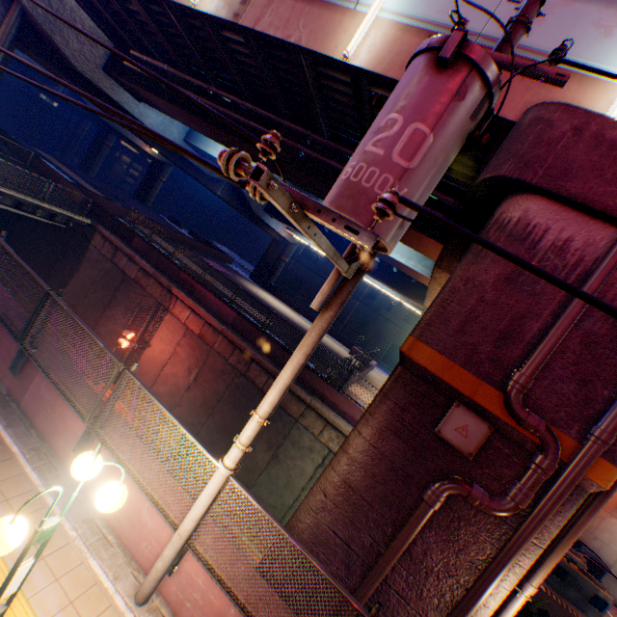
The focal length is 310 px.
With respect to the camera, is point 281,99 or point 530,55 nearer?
point 530,55

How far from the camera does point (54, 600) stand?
378 centimetres

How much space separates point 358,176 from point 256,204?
28241 millimetres

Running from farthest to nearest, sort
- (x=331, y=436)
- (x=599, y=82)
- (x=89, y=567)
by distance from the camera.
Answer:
(x=331, y=436) → (x=599, y=82) → (x=89, y=567)

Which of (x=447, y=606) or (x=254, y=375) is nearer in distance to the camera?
(x=447, y=606)

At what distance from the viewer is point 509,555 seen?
4.12 m

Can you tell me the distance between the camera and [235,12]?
791cm

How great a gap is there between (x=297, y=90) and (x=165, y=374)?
1551 cm

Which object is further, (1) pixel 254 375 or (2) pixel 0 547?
(1) pixel 254 375

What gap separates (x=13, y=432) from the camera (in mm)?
5277

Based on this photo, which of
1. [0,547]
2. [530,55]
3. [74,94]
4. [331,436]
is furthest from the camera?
[74,94]

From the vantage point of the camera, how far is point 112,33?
14047 millimetres

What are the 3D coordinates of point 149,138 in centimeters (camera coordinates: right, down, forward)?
(-122, -131, 237)

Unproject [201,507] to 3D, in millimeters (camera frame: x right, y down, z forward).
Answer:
(-1403, 2599, 4027)

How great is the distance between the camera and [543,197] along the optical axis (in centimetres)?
467

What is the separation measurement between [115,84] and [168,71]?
4.63m

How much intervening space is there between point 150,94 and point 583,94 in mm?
15523

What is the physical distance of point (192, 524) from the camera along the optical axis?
4.05 meters

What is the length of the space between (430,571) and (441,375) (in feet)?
9.69

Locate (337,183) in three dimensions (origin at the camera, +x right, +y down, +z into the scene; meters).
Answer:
(0.26, -1.11, 2.73)

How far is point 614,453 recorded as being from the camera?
4133mm

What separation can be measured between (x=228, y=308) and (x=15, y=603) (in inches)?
548

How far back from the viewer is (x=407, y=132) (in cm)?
247
